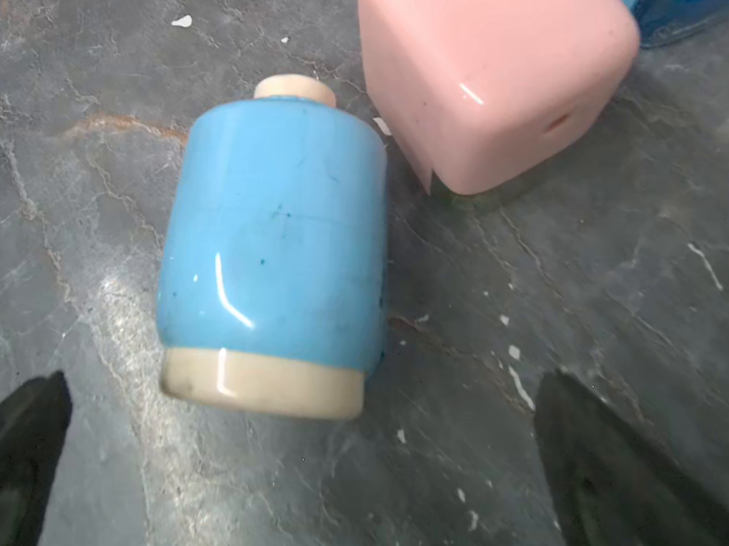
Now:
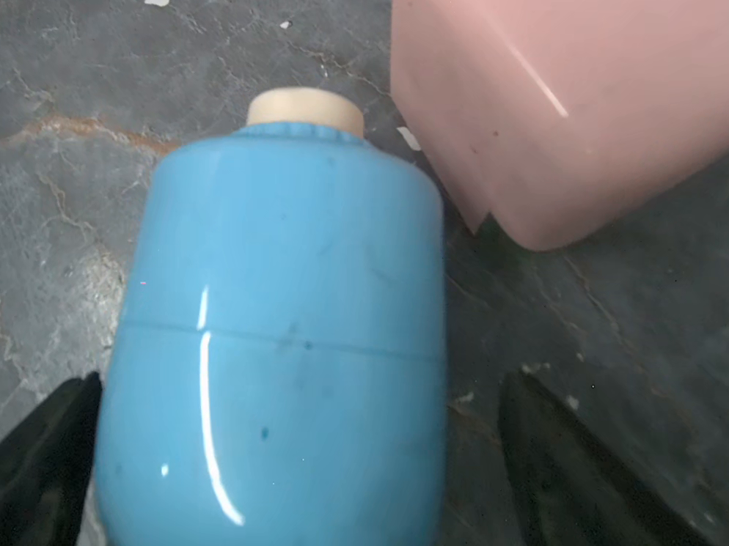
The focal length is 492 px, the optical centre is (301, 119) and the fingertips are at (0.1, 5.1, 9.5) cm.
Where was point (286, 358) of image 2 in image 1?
[275, 222]
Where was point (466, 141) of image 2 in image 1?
[412, 116]
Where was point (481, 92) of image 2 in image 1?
[413, 75]
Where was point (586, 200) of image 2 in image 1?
[480, 142]
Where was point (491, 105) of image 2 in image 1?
[419, 84]
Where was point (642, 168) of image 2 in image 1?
[508, 117]
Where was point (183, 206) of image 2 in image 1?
[209, 141]
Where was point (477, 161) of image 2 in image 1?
[419, 129]
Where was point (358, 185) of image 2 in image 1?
[322, 125]
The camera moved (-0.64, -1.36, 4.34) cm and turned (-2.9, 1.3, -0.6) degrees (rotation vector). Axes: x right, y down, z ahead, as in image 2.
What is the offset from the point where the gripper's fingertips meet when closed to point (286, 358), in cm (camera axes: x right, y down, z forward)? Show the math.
Match in image 1: (275, 222)
Lens distortion: small
Corrected for the turn = (275, 222) rotated by (2.9, -1.3, 0.6) degrees = (263, 196)
Shift in y = 196 - 358 = -162 px
Pixels from centre = 196 - 119 = 77 px
Depth = (focal length * move down - pixels from centre * move ahead) / shift = (492 * (-1.36) - 77 * 4.34) / (-162) = (-669.12 - 334.18) / (-162) = -1003.3 / (-162) = 6.2 cm
Right of the camera ≈ -0.2 cm
Down from the camera ≈ 2.8 cm
From the fingertips = (right, down, depth) - fingertips = (-0.2, 2.8, 6.2) - (0.1, 5.1, 9.5) = (-0.3, -2.3, -3.3) cm
Would closing now pinch that exact spot? no
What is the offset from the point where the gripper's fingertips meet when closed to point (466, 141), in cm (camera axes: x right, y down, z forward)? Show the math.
Match in image 1: (412, 116)
Lens distortion: small
Corrected for the turn = (412, 116) rotated by (2.9, -1.3, 0.6) degrees = (401, 92)
Shift in x = 401 - 466 = -65 px
Pixels from centre = 401 - 301 = 100 px
Depth = (focal length * move right - pixels from centre * move ahead) / shift = (492 * (-0.64) - 100 * 4.34) / (-65) = (-314.88 - 434) / (-65) = -748.88 / (-65) = 11.5 cm
Right of the camera = (x - centre x) * depth / focal length = (466 - 301) * 11.5 / 492 = 3.9 cm
Down from the camera = (y - centre y) * depth / focal length = (141 - 119) * 11.5 / 492 = 0.5 cm
From the fingertips = (right, down, depth) - fingertips = (3.9, 0.5, 11.5) - (0.1, 5.1, 9.5) = (3.8, -4.6, 2.0) cm
Would closing now pinch that exact spot? no
